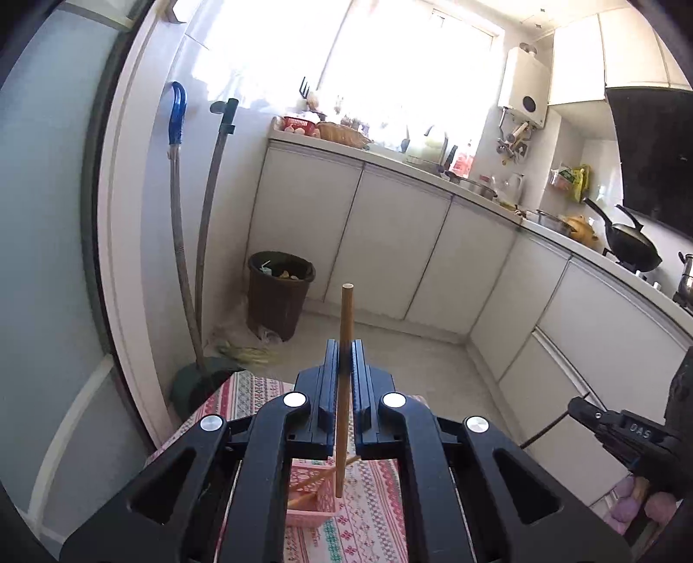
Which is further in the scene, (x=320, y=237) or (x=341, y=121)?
(x=341, y=121)

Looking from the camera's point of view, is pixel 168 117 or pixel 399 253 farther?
pixel 399 253

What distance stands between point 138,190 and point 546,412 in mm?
1202

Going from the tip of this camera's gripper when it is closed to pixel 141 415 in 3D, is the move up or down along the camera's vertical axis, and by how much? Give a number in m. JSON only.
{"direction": "down", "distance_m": 0.172}

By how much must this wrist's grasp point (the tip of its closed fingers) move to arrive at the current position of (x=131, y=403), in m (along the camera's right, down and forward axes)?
(-0.313, 0.142, 0.134)

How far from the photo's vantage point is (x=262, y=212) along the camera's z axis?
3.543ft

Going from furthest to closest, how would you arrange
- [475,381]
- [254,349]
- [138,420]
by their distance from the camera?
[475,381] → [254,349] → [138,420]

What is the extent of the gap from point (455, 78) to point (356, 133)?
1030mm

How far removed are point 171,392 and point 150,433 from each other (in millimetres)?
335

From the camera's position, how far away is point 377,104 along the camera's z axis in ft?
4.683

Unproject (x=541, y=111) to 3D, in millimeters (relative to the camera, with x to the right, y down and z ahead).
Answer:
(1297, -1143, 1138)

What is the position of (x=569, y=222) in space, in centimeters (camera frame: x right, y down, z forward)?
(119.3, -32.2, 103.3)

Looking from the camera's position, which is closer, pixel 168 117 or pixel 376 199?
pixel 168 117

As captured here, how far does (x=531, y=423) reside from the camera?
72.7 centimetres

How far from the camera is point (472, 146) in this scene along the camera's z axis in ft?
4.775

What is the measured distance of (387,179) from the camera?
102.7 centimetres

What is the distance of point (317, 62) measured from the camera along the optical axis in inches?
45.52

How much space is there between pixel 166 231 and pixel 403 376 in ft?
3.299

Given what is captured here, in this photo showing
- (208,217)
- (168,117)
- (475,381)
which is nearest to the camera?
(168,117)

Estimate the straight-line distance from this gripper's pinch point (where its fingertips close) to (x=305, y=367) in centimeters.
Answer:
88.2

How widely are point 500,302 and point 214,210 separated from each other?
1.269m

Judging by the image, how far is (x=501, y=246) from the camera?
114.0cm

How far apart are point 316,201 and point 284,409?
1.064 metres

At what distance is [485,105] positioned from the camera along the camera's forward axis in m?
1.309

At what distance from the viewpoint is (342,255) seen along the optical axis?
3.818 ft

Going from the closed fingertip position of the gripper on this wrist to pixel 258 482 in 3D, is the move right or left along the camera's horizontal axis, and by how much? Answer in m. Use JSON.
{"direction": "left", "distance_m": 0.019}

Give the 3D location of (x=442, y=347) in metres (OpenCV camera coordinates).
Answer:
(0.509, 0.347, 1.335)
